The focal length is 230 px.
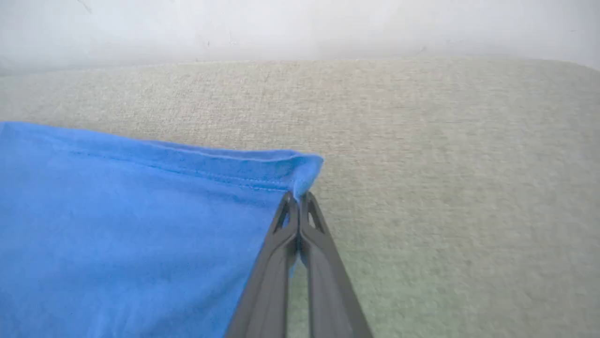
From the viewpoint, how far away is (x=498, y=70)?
20.5 centimetres

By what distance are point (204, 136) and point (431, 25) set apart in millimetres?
273

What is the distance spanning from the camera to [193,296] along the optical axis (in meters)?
0.124

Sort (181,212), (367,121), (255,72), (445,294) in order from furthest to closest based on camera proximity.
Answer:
(255,72)
(367,121)
(181,212)
(445,294)

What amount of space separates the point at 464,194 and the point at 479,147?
0.141ft

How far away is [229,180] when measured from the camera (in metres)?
0.155

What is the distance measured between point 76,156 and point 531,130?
1.162 ft

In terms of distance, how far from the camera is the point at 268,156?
15.7 cm

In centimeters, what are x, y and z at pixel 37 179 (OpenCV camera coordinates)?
(-19.4, 0.8, 16.3)

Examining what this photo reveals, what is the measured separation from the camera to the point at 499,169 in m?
0.159

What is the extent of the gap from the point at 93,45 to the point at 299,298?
394mm

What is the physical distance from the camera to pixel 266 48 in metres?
0.293

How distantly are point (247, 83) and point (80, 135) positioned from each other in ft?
0.450

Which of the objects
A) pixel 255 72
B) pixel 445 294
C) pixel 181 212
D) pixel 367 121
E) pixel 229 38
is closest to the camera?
pixel 445 294

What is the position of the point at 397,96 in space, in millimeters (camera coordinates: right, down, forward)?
(82, -59, 190)

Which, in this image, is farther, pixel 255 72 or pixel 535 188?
pixel 255 72

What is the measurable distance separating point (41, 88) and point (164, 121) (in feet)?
0.549

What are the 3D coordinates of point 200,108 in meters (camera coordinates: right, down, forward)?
(-0.081, -0.050, 0.192)

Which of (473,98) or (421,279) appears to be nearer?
(421,279)

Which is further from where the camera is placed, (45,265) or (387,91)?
(387,91)

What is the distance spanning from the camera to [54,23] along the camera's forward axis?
258 millimetres

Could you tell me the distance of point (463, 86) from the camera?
19.4 cm

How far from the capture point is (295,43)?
11.20 inches
